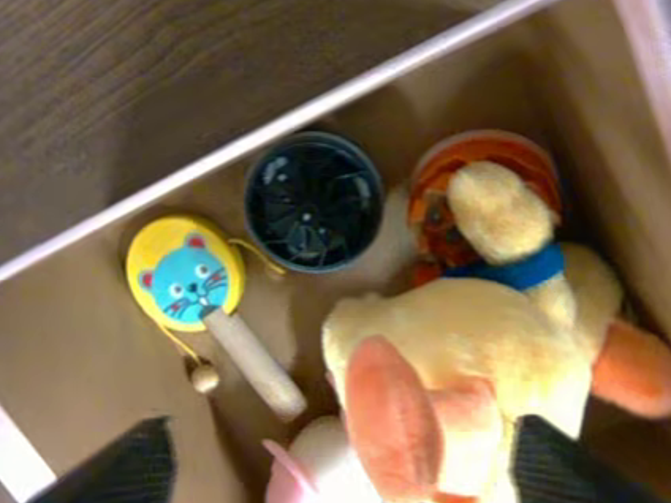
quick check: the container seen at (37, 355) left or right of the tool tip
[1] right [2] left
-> 2
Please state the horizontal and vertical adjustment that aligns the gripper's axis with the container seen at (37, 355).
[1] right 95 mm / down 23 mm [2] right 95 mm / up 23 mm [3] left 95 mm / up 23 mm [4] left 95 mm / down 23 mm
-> 4
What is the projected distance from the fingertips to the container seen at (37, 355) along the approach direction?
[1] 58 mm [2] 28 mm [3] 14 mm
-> 1
